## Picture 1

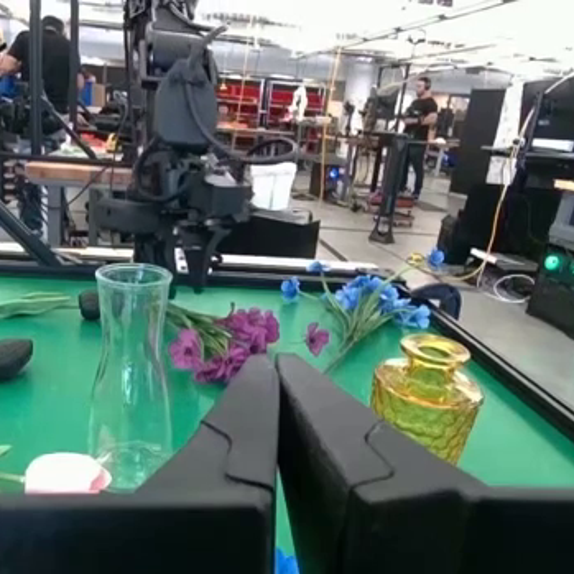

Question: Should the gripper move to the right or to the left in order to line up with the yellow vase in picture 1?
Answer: right

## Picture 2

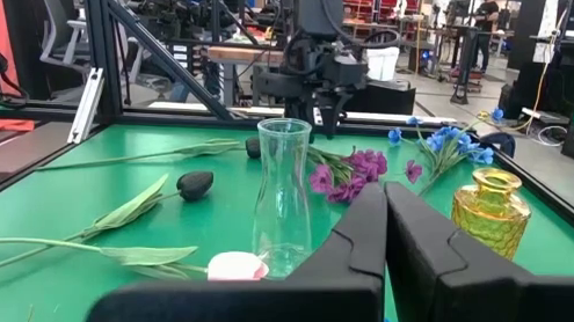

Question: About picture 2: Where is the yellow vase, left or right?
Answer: right

